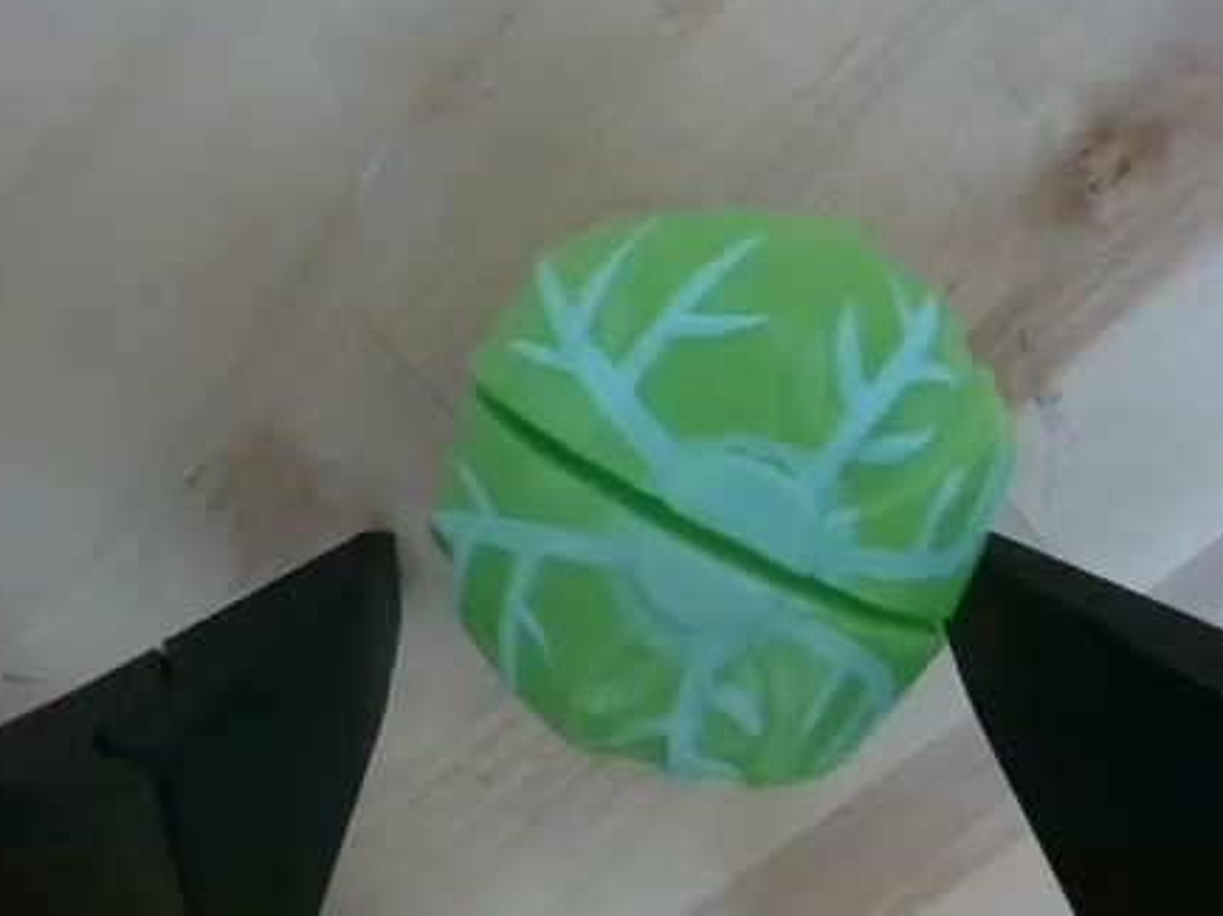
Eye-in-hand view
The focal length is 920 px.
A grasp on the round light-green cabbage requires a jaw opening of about 48 mm.
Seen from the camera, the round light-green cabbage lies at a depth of 74 mm.
